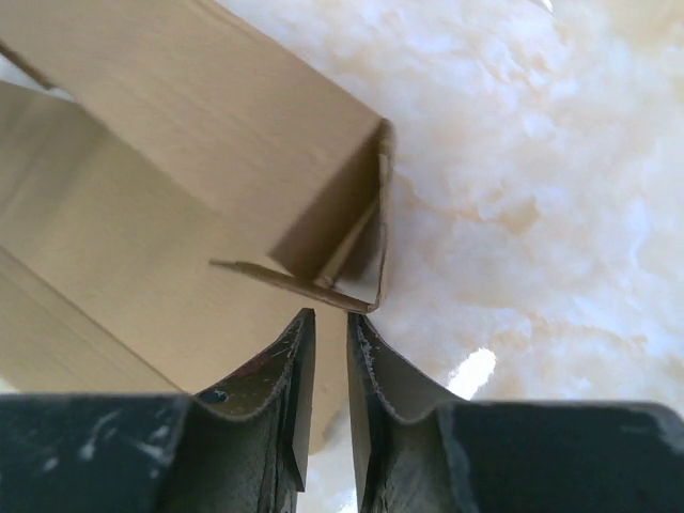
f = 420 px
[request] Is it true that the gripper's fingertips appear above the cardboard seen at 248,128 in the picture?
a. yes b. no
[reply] b. no
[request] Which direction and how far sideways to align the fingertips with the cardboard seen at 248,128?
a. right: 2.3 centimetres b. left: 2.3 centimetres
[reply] b. left: 2.3 centimetres
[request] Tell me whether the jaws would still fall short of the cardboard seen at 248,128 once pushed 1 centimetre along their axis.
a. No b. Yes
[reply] b. Yes
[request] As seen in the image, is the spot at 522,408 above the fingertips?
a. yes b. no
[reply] b. no
